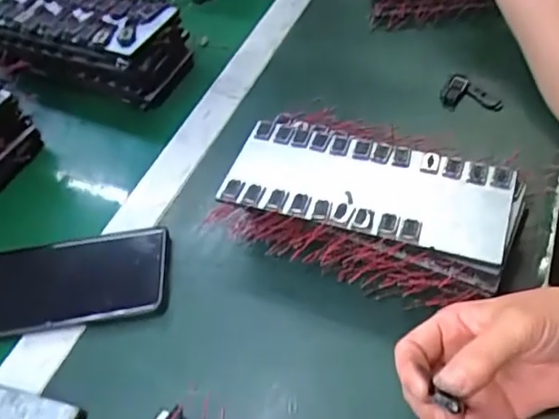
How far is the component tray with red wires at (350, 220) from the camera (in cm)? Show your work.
Edges: (231, 164), (509, 252)
True span ≈ 21.8 cm
Span in the image = √((509 − 231)² + (252 − 164)²) = 292 px
Focal length ≈ 580 px
Distance = focal length × true span / span in the image = 580 × 21.8 / 292 = 43.3 cm
